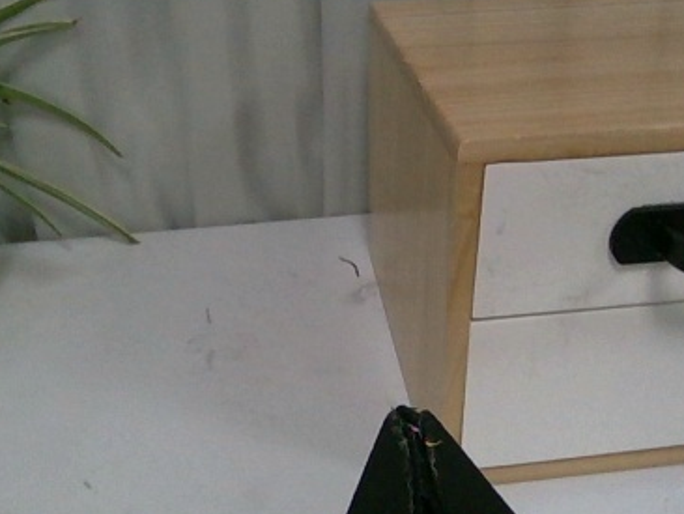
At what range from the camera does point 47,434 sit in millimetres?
451

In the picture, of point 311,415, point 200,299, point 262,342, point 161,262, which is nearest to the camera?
point 311,415

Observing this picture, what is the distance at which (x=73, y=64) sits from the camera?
0.57 meters

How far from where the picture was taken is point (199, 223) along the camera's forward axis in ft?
2.19

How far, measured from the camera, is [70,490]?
1.360 feet

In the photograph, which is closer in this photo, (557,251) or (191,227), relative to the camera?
(557,251)

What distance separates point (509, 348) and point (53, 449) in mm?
276

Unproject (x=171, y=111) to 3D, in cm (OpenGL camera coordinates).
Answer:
(-14.0, 12.0, -60.7)

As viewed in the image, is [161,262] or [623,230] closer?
[623,230]

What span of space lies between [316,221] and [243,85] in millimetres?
146

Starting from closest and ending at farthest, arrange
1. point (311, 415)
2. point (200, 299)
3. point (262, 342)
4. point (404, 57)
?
point (404, 57) < point (311, 415) < point (262, 342) < point (200, 299)

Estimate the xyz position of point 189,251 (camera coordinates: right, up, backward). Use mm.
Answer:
(-131, 5, -638)

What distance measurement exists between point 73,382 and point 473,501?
0.46m

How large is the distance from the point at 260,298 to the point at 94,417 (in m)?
0.16

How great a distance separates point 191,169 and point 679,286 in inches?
16.30

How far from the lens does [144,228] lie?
663mm

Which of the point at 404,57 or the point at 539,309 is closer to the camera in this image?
the point at 539,309

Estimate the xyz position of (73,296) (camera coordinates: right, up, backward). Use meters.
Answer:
(-0.210, -0.031, -0.578)

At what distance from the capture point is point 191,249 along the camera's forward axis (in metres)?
0.64

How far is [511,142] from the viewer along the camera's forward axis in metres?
0.31

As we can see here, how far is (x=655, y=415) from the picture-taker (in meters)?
0.40

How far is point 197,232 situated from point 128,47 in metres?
0.17

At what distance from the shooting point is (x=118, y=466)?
431mm
